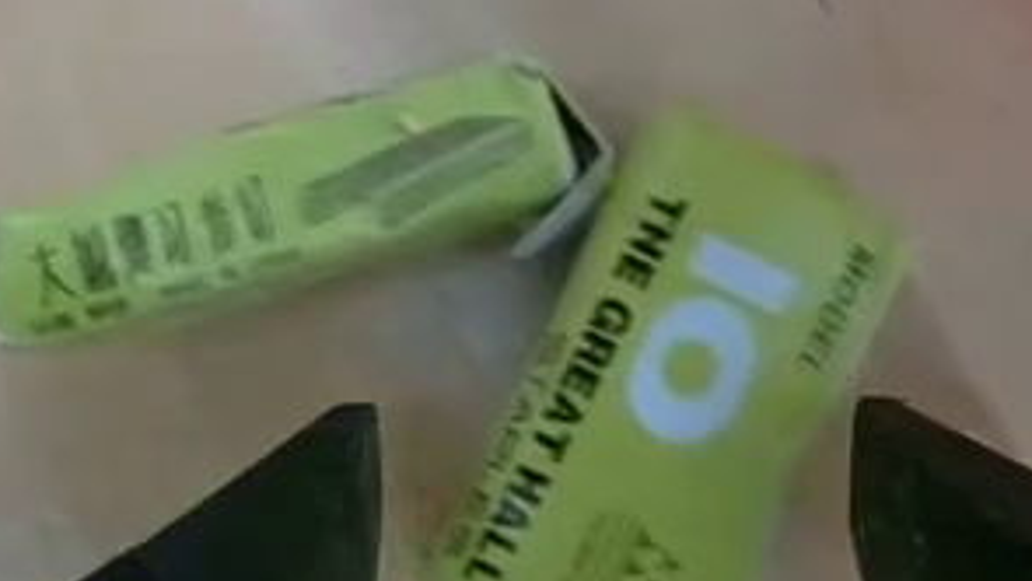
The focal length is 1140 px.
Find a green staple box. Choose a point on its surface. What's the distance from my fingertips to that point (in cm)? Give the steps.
Where the fingertips would meet: pixel (648, 469), depth ≈ 10.9 cm
Green staple box: pixel (596, 554), depth ≈ 10.7 cm
Ahead = object depth - fingertip depth = 10.7 - 10.9 = -0.2 cm
Right of the fingertips ≈ -0.5 cm
Down from the fingertips ≈ 0.8 cm
Total distance = √(ahead² + right² + down²) = √((-0.2)² + (-0.5)² + 0.8²) = 1.0 cm
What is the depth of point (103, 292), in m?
0.098
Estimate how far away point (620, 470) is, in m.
0.107
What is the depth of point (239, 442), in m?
0.125
